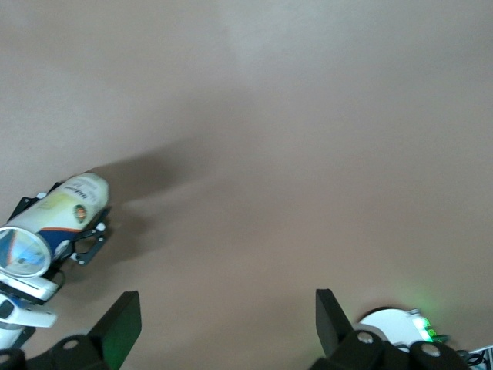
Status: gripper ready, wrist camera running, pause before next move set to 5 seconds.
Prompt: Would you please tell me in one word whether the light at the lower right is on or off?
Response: On

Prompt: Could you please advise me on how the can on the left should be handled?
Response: Please grip it gently around its sides so that it isn't dented or dropped.

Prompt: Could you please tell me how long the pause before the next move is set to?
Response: The pause before the next move is set to 5 seconds.

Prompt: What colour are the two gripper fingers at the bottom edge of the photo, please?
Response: They are black.

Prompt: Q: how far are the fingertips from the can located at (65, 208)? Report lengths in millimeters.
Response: 359 mm

